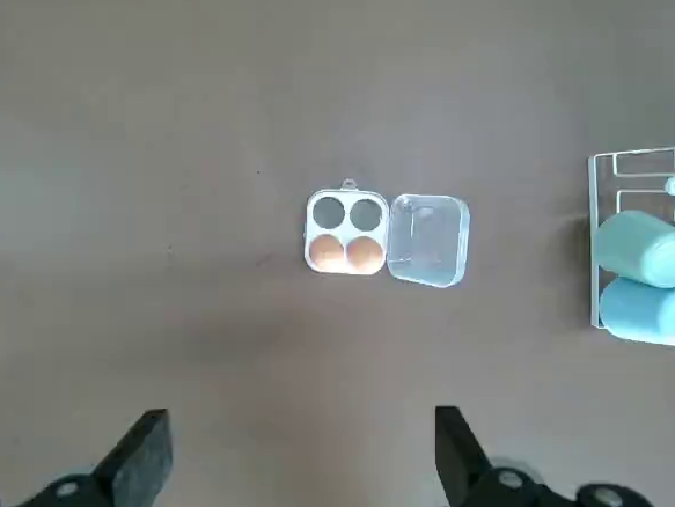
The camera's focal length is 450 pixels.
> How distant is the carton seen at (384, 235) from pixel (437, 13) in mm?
284
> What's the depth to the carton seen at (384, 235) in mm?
556
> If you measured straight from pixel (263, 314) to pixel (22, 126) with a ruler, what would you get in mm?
396
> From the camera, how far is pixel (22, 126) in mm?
570
